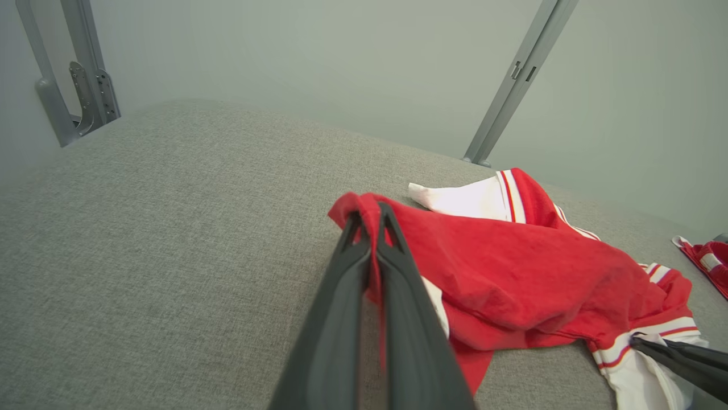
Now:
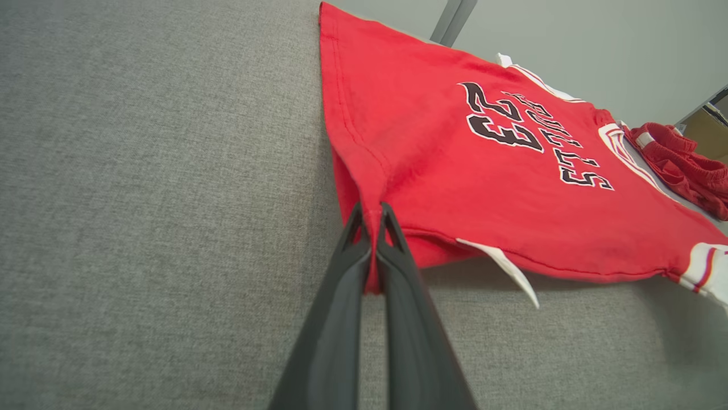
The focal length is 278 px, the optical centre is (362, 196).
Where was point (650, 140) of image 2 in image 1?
[717, 263]
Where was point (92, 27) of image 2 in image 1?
[195, 198]
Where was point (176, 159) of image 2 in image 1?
[250, 333]
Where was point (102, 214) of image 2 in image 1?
[189, 392]
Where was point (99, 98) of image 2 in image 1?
[196, 272]
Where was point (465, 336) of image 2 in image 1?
out of view
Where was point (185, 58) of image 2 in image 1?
[263, 225]
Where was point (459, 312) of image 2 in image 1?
out of view
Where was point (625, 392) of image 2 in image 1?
out of view
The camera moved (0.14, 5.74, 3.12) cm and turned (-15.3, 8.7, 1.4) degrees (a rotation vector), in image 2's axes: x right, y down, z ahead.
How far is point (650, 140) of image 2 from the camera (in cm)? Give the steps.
In image 1: (717, 263)
Lens distortion: too large to triangulate
Estimated depth ~ 35.7 cm
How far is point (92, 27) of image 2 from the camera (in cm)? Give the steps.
In image 1: (195, 198)
Lens distortion: too large to triangulate
Estimated depth ~ 16.7 cm
